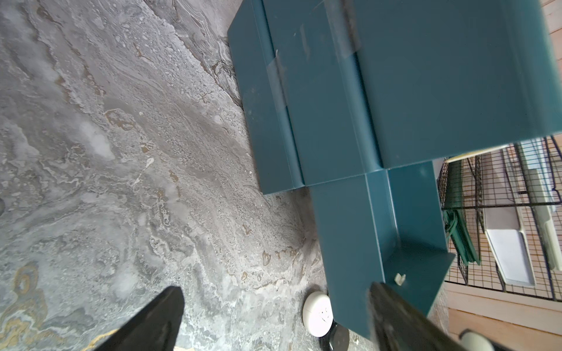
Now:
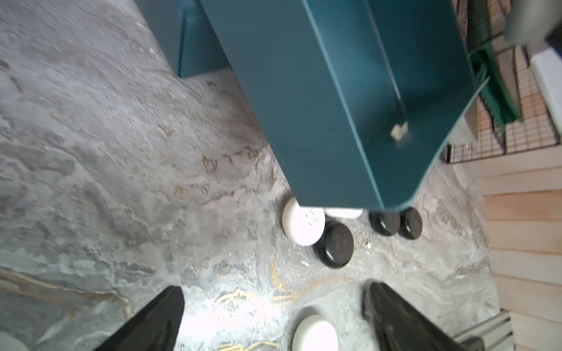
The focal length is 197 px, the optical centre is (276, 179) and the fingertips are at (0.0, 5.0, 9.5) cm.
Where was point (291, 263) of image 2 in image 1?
[301, 348]
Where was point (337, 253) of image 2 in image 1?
[337, 347]
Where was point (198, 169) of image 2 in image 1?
[258, 261]
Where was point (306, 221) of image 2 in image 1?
[321, 317]
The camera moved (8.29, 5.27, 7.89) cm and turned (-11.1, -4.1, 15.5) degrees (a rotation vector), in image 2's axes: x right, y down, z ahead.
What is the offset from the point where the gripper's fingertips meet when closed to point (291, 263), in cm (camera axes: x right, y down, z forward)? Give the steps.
In image 1: (301, 348)
Lens distortion: small
Without the rotation = (301, 348) rotated by (11.1, 4.1, -15.5) degrees = (346, 281)
Disparity in x = 346 - 291 = 55 px
Pixels from centre = 346 - 276 = 70 px
Depth = (focal length × move right - pixels from centre × move ahead) / disparity = (197 × 8.29 - 70 × 7.89) / 55 = (1633.13 - 552.3) / 55 = 1080.83 / 55 = 19.7 cm
Right of the camera ≈ 1.5 cm
Down from the camera ≈ 7.9 cm
From the fingertips = (right, down, depth) - fingertips = (1.5, 7.9, 19.7) - (0.0, 5.0, 9.5) = (1.5, 2.9, 10.2) cm
Between the fingers? no
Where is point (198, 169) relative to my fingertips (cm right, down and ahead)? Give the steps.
In image 1: (258, 261)
Lens distortion: small
Without the rotation = (258, 261) rotated by (11.1, 4.1, -15.5) degrees = (289, 219)
Disparity in x = 289 - 198 = 91 px
Pixels from centre = 289 - 276 = 13 px
Depth = (focal length × move right - pixels from centre × move ahead) / disparity = (197 × 8.29 - 13 × 7.89) / 91 = (1633.13 - 102.57) / 91 = 1530.56 / 91 = 16.8 cm
Right of the camera = (x - centre x) × depth / focal length = (198 - 276) × 16.8 / 197 = -6.7 cm
Down from the camera = (y - centre y) × depth / focal length = (169 - 179) × 16.8 / 197 = -0.9 cm
From the fingertips = (right, down, depth) - fingertips = (-6.7, -0.9, 16.8) - (0.0, 5.0, 9.5) = (-6.7, -5.9, 7.3) cm
Between the fingers? no
